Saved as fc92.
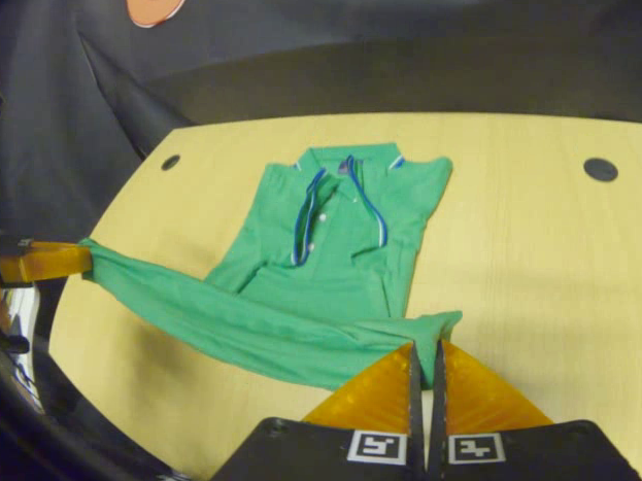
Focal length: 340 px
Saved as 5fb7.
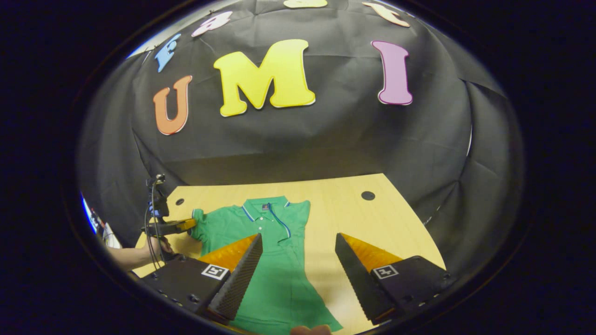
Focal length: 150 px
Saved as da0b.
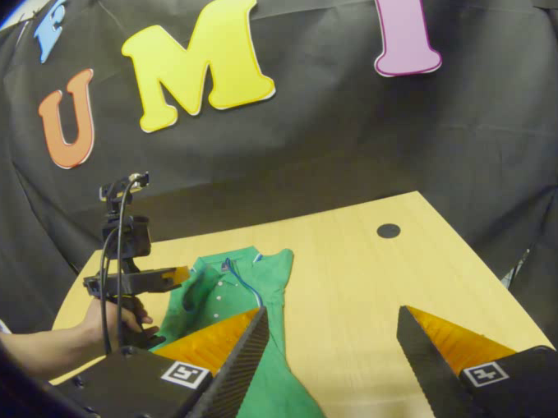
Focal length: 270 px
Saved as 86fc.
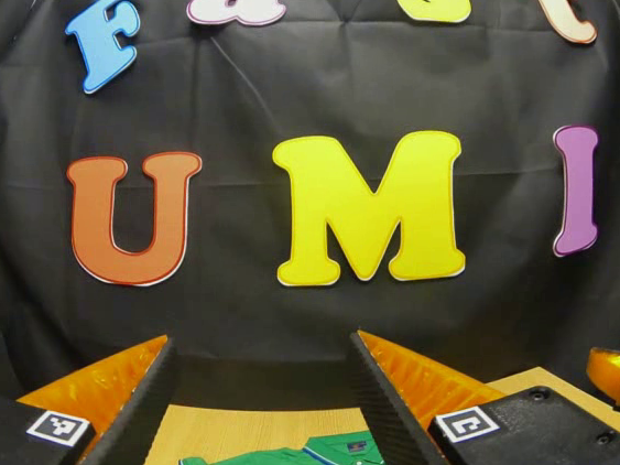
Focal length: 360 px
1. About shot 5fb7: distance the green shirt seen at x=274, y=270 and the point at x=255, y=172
430 mm or so.
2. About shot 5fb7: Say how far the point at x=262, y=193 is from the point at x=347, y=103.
491 mm or so.
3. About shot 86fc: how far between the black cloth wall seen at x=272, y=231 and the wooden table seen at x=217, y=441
About 480 mm apart.
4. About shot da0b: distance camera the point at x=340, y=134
It's roughly 533 mm from the lens.
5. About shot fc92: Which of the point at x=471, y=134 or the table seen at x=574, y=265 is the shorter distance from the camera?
The table seen at x=574, y=265.
